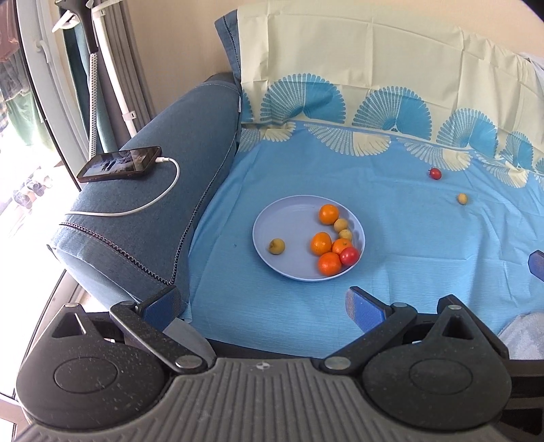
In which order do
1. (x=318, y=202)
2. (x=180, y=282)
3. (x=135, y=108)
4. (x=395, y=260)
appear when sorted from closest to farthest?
(x=180, y=282), (x=395, y=260), (x=318, y=202), (x=135, y=108)

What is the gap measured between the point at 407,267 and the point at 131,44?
118.6 cm

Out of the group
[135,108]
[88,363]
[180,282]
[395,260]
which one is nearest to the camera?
[88,363]

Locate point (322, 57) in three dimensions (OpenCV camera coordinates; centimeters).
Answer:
(16.5, -48.4, 59.1)

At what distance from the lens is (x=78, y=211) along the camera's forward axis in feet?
0.968

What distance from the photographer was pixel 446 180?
53.9 centimetres

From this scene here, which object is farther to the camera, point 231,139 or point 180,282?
point 231,139

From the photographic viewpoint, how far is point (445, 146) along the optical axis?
0.638 metres

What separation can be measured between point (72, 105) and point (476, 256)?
1.357 meters

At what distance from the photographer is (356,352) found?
0.064 metres

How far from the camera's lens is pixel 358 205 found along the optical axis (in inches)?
19.92

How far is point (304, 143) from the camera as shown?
66.3 centimetres

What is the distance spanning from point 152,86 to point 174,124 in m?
0.647

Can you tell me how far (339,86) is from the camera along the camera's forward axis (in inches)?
24.83

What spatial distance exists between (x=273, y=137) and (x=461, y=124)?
637 mm

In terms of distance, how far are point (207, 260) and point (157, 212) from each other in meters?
0.130

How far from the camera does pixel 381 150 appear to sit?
2.086 ft

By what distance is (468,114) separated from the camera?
56.4 centimetres

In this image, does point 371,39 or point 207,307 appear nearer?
point 207,307

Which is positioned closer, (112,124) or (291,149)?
(291,149)

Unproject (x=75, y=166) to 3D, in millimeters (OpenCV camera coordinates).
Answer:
(-835, -267, 863)

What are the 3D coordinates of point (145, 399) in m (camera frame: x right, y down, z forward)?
(-0.027, 0.040, 0.043)

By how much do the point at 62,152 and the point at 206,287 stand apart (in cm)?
95.4
